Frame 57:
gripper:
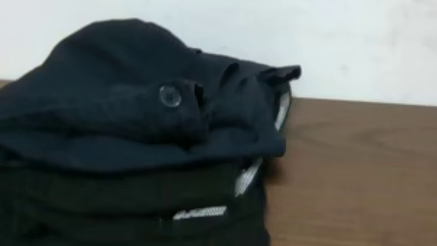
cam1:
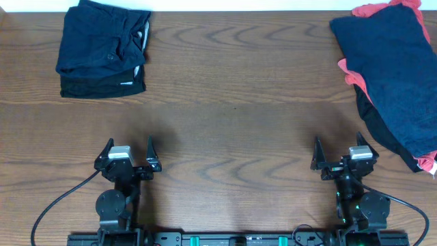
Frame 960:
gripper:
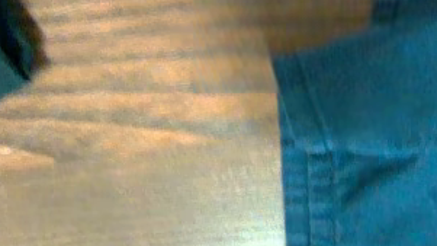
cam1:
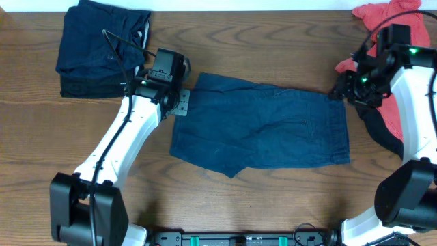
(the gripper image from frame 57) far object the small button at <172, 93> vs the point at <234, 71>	The point at <234, 71>
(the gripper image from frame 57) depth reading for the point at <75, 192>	14.5 inches
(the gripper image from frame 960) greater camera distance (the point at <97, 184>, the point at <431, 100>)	The point at <97, 184>
